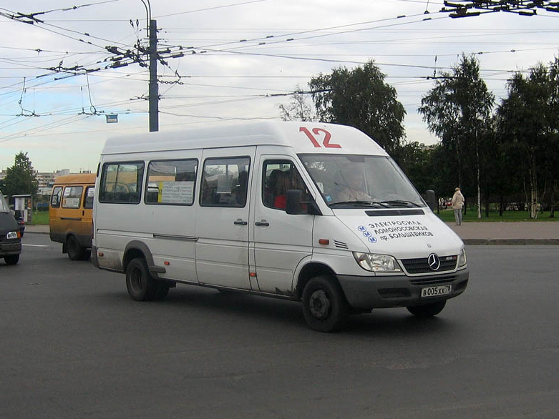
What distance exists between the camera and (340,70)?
6539 cm

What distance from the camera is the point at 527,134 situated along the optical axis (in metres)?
55.5

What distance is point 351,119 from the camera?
64055mm

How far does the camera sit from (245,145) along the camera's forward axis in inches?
400

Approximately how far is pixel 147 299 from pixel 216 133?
9.54 ft

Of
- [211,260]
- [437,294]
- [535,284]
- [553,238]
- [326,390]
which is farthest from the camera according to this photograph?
[553,238]

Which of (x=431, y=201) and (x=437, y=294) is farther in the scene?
(x=431, y=201)

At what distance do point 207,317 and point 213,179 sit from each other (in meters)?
1.87

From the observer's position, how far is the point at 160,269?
1138 centimetres

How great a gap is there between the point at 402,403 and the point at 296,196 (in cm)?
348

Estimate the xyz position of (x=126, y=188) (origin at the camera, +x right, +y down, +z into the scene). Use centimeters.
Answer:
(-245, -34, 1229)

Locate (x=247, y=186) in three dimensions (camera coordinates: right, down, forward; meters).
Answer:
(-0.42, -0.30, 9.96)

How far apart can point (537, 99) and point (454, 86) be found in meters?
6.90

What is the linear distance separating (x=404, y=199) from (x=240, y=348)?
2.85 metres

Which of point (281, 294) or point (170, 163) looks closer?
point (281, 294)

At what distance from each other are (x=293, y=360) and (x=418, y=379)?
4.51 feet

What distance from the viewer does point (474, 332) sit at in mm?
8754

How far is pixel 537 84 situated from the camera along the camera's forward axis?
56.0 metres

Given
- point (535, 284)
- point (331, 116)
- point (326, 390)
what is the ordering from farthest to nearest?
point (331, 116) → point (535, 284) → point (326, 390)

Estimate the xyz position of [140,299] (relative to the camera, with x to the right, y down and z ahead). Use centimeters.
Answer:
(-214, 138, 1188)

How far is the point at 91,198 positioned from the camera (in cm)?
2041

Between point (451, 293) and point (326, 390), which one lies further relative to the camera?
point (451, 293)

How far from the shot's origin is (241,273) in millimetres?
9922
